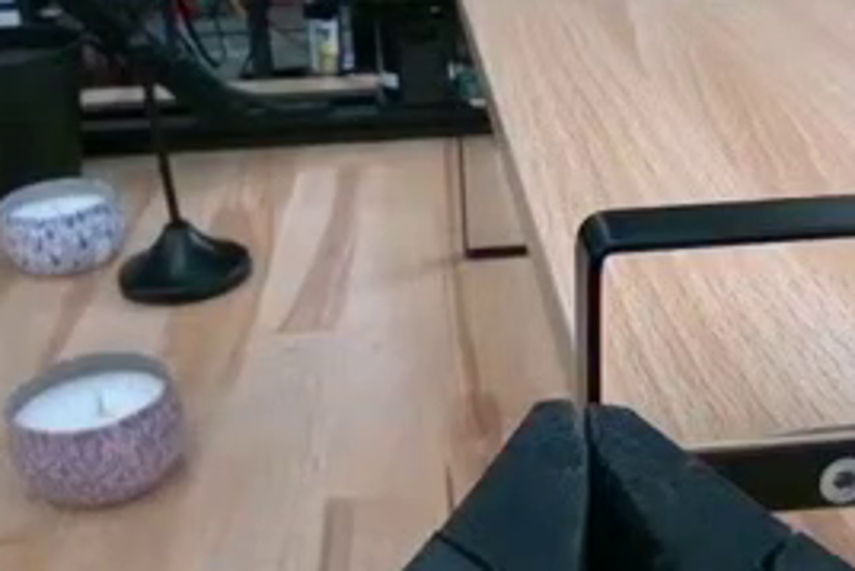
Would the low round cup at [94, 467] need a longer hook than the blue-patterned cup at [55, 218] to pull it in to the camera?
(A) no (B) yes
Answer: A
Measured horizontally, which side edge of the photo is a longer distance from the low round cup at [94, 467]: right or left?
(A) right (B) left
Answer: A
If the camera rolled a full turn around its lens axis, which side of the image would the blue-patterned cup at [55, 218] be on, right or left?
(A) right (B) left
Answer: B
